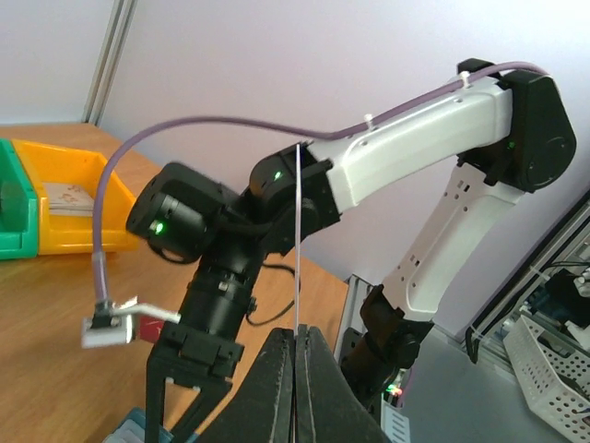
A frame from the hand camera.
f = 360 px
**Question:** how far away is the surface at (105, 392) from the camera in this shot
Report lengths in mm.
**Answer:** 343 mm

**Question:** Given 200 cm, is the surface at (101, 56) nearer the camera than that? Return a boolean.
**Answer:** True

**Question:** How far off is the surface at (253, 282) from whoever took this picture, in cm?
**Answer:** 32.5 cm

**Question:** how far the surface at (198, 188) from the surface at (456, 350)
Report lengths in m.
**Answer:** 0.696 m

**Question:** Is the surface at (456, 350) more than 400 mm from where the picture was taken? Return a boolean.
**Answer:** True

